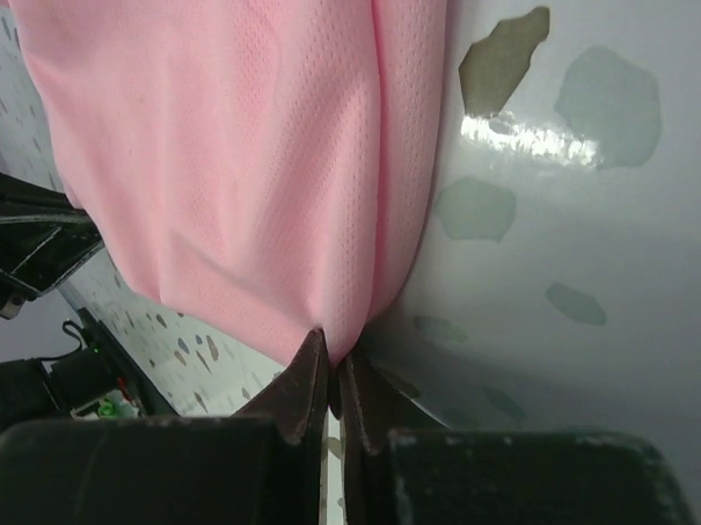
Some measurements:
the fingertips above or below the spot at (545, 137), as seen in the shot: below
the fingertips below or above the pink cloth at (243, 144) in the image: below
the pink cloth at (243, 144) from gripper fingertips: 6.6cm
